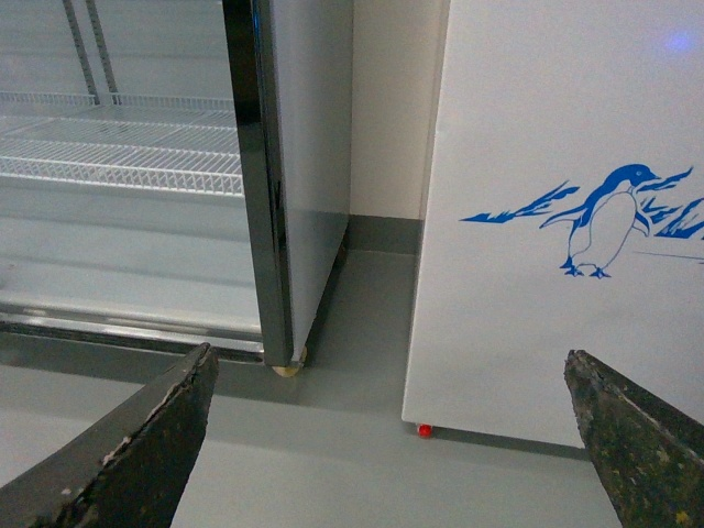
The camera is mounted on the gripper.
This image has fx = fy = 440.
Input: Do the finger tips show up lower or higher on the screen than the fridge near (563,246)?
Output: lower
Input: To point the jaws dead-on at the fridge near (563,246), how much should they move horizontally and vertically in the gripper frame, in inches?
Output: right: 8.1 in, down: 5.1 in
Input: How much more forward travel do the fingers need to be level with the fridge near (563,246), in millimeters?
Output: 314 mm
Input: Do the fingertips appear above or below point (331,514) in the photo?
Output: above
